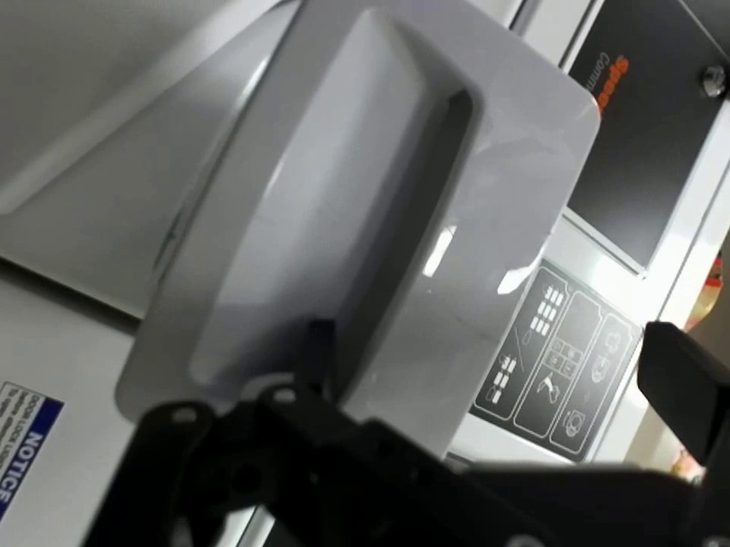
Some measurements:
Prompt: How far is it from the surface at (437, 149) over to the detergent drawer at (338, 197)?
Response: 3.3 cm

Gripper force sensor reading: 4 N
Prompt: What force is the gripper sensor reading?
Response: 4 N

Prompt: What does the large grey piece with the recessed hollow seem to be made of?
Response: Smooth, glossy plastic

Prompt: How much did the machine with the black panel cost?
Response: The photo can't show what the machine cost, so I can't tell.

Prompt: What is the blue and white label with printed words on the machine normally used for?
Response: It is used to give people information or instructions about the machine.

